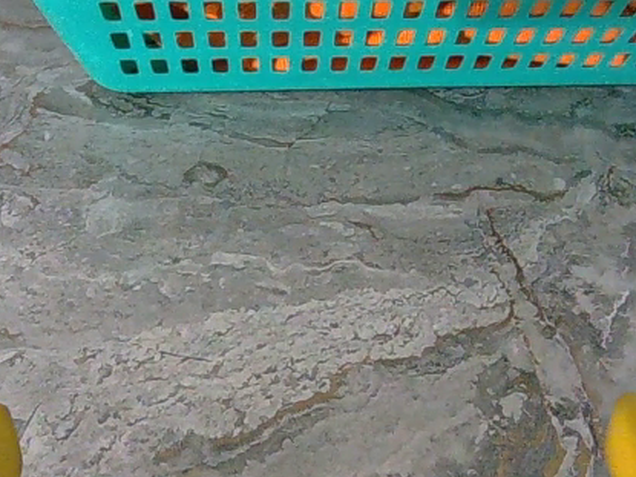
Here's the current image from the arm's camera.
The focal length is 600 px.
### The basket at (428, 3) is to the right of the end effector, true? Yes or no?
yes

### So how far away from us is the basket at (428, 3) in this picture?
0.190 m

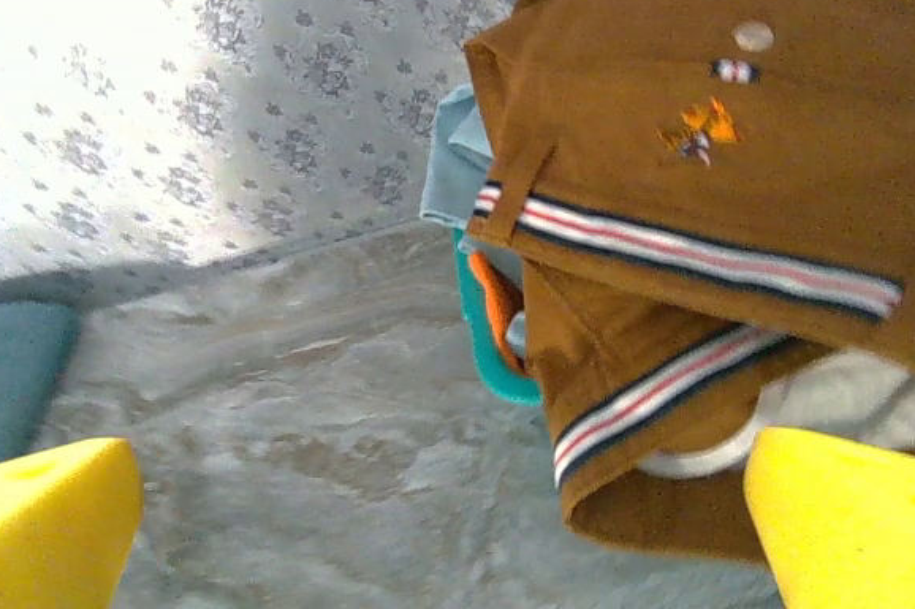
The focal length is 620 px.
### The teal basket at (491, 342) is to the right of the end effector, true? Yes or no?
yes

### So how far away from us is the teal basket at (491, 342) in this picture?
0.348 m

